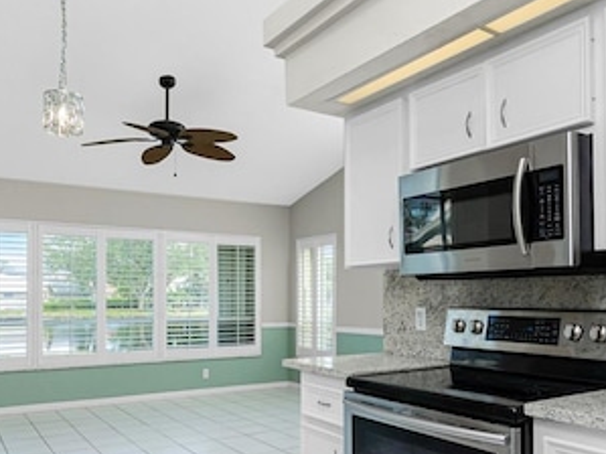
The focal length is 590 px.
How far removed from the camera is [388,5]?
2.34m

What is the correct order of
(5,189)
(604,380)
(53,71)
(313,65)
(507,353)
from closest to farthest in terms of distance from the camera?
(604,380)
(507,353)
(313,65)
(53,71)
(5,189)

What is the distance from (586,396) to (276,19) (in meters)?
2.09

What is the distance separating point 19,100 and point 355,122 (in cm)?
352

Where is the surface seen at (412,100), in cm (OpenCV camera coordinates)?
(47, -52, 260)

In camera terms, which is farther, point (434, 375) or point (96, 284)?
point (96, 284)

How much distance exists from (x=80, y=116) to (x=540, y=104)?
112 inches

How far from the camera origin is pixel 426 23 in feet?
7.04

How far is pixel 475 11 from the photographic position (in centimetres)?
202

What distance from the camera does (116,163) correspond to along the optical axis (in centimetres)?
638

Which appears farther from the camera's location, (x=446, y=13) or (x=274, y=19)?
(x=274, y=19)

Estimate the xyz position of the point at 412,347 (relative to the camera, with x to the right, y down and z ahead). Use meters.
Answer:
(0.55, 0.61, 2.90)

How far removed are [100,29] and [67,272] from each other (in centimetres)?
300

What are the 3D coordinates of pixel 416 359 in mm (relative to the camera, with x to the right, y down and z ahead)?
(544, 643, 2775)

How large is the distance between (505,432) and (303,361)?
1204 mm

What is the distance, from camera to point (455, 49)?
229 cm

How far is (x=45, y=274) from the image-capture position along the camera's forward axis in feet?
21.0

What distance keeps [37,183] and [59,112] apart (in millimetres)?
3027

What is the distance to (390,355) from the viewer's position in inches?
116

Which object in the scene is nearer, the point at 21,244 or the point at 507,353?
the point at 507,353

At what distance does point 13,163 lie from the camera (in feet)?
19.8

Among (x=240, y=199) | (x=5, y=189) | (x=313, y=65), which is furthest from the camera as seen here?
(x=240, y=199)

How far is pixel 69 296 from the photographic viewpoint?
652 centimetres
